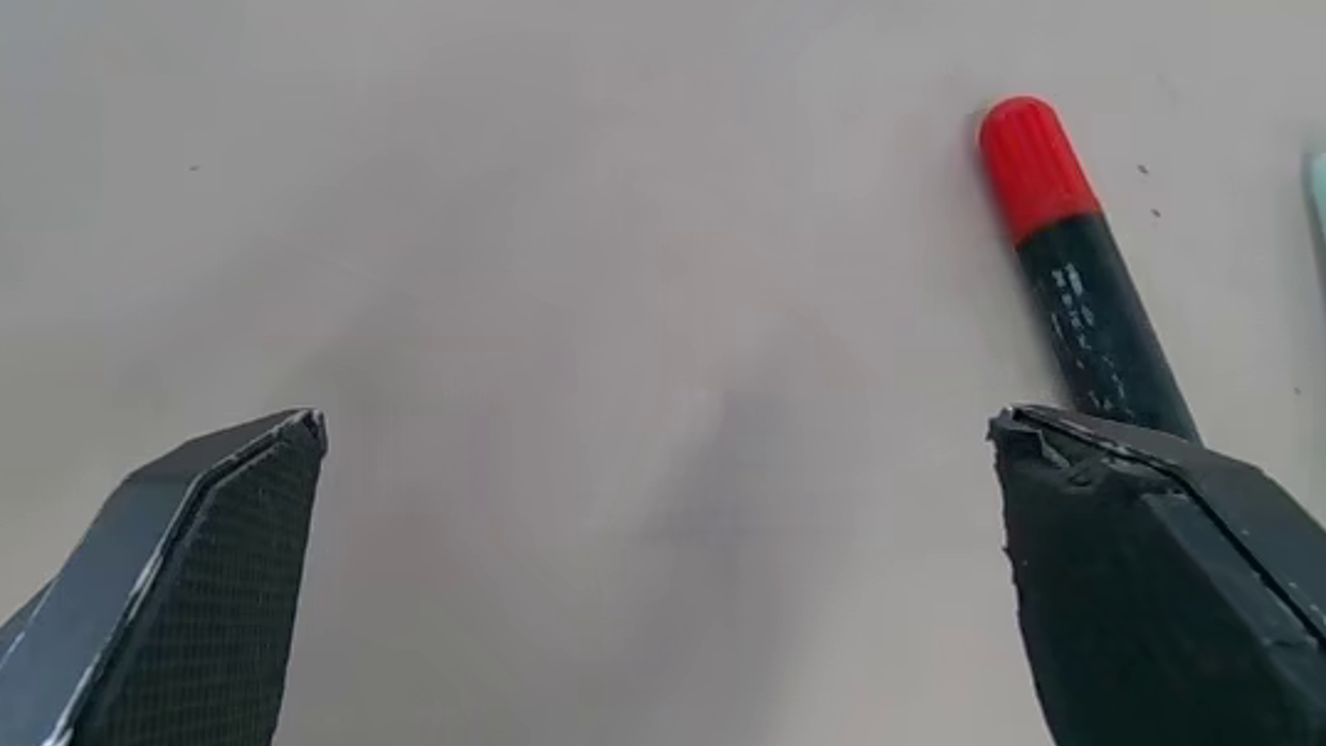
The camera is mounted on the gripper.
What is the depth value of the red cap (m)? 0.194 metres
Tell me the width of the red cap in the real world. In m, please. 0.017 metres
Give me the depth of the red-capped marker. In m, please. 0.183 metres
